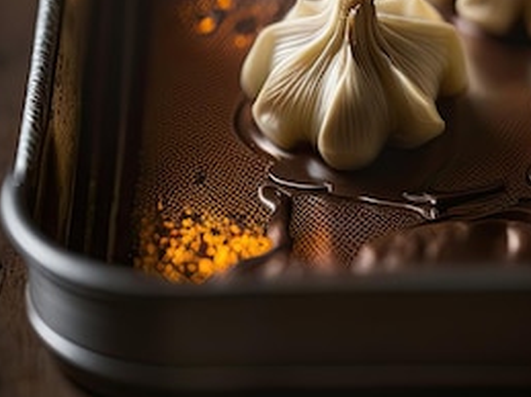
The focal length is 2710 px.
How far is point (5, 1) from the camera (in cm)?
65.5
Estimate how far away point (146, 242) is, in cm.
57.6
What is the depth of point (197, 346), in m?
0.533
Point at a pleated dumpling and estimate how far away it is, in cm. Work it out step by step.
Pixel: (353, 72)
Endpoints: (247, 95), (462, 52)
Span in the image = √((462 - 247)² + (95 - 52)²) = 219 px
Actual span ≈ 4.8 cm
Distance from the camera = focal length · actual span / span in the image = 2710 · 4.8 / 219 = 59.4 cm
